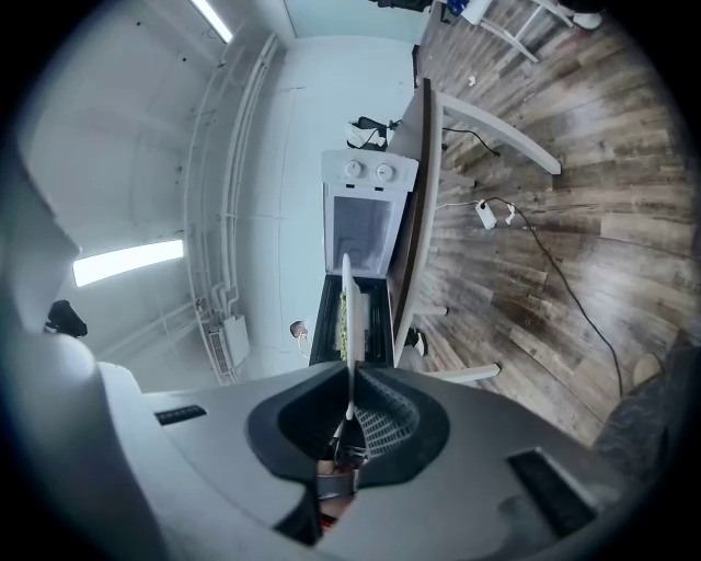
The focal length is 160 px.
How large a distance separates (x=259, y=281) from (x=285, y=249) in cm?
78.1

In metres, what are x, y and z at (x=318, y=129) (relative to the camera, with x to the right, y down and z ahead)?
(-0.549, -2.360, 2.099)

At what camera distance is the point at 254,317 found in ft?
9.569

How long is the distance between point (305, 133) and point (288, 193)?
1046 millimetres

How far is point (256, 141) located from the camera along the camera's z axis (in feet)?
6.858

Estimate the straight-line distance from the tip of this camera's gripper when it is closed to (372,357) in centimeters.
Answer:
38.5

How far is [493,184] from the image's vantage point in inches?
32.87

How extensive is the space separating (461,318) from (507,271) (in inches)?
21.10

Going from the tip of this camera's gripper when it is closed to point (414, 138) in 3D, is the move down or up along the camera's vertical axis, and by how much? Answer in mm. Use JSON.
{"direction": "up", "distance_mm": 477}

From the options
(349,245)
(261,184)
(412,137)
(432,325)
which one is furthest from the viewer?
(261,184)

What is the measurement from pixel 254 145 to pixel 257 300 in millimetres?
2758

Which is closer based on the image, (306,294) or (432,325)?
(432,325)

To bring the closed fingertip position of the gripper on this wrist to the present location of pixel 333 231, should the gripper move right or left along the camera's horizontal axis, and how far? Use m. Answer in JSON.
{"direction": "left", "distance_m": 0.054}

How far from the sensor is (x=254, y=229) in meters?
2.495

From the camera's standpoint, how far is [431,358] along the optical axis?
151.9 cm

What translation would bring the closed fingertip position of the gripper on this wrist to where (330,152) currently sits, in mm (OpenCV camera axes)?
(-46, -348, 230)

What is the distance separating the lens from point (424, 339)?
5.626ft

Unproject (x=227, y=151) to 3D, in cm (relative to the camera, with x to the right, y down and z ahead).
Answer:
(-188.6, -189.8, 177.7)

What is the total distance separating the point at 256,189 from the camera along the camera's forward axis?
91.36 inches

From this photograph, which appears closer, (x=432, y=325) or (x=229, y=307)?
(x=432, y=325)

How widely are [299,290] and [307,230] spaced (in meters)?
1.032

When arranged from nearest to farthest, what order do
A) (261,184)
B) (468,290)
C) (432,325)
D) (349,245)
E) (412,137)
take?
1. (412,137)
2. (349,245)
3. (468,290)
4. (432,325)
5. (261,184)

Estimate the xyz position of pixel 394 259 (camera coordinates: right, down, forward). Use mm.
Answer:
(148, -66, 571)

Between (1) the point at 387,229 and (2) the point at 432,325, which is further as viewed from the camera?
(2) the point at 432,325

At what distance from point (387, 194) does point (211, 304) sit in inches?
124.10

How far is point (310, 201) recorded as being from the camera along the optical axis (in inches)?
95.19

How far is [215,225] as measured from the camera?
2168 millimetres
